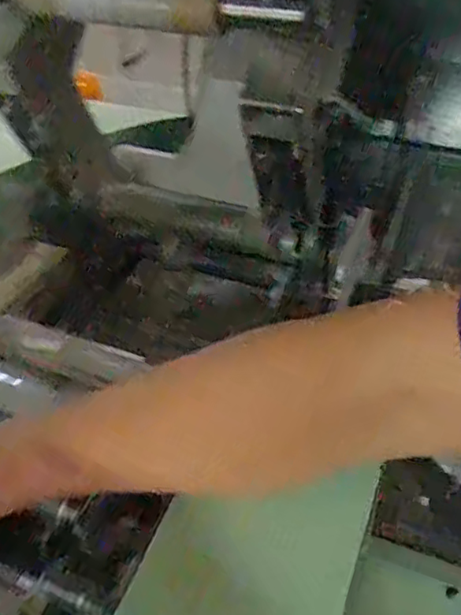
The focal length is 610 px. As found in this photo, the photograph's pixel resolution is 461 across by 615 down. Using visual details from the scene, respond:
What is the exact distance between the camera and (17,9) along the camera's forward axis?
0.464 m

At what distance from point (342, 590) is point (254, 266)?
379 mm

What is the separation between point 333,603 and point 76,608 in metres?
0.119

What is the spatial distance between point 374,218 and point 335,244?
0.155 feet

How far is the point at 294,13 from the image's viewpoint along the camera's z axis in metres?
0.374

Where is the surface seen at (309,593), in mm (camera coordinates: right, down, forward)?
(36, 128, 279)

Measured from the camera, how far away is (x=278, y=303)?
1.926 ft

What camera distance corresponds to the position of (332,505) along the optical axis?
11.41 inches

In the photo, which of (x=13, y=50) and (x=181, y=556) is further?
(x=13, y=50)

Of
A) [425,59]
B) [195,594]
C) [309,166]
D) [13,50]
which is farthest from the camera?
[13,50]

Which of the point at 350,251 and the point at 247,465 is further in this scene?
the point at 350,251

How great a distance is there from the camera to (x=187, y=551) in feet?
0.949

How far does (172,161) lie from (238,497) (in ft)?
1.753

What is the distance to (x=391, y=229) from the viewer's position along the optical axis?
1.591 feet

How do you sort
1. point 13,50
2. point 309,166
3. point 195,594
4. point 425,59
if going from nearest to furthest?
point 195,594, point 425,59, point 309,166, point 13,50

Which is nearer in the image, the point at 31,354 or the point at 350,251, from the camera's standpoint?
the point at 31,354

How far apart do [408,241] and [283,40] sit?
192 millimetres

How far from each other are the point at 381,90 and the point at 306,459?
0.327 meters

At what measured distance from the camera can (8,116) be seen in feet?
1.780

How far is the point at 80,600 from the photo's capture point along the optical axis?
0.292 metres

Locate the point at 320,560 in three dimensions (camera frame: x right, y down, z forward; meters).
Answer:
(0.042, 0.117, 0.285)

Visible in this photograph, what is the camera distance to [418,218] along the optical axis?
0.467 m

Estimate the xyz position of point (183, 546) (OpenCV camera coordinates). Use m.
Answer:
(-0.022, 0.112, 0.290)
